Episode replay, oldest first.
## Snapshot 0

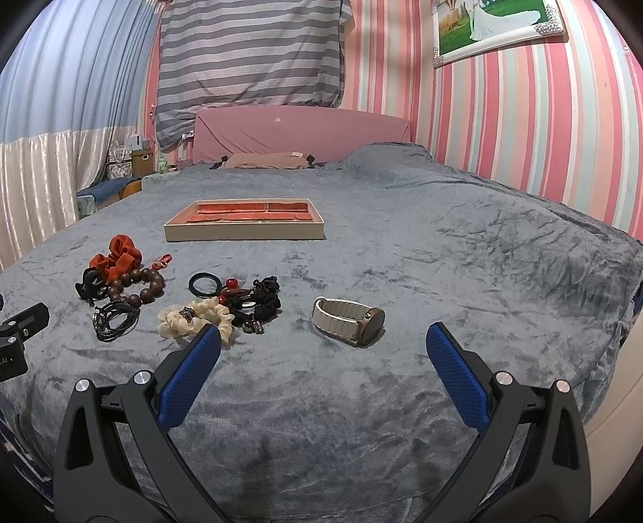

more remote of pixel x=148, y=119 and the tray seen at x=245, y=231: pixel x=148, y=119
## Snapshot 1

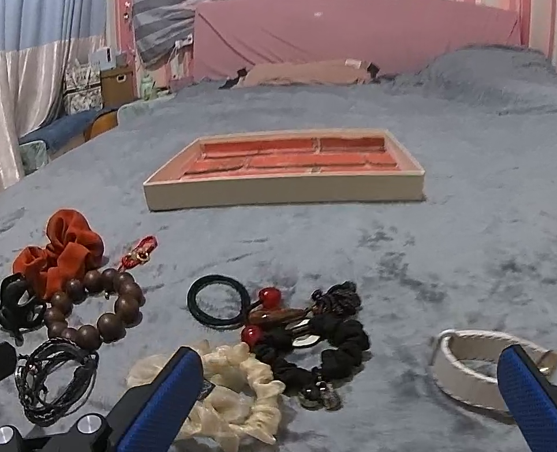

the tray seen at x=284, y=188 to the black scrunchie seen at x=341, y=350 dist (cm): 23.2
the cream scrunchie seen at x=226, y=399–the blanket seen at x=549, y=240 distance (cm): 33.8
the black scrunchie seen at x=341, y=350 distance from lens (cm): 19.6
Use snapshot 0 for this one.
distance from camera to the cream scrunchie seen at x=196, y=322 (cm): 19.9
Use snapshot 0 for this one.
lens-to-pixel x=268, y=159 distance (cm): 183.9
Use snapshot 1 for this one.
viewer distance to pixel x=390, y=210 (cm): 37.6
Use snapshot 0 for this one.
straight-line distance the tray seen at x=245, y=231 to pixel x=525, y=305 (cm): 53.0
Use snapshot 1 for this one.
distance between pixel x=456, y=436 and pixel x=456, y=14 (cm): 224.5
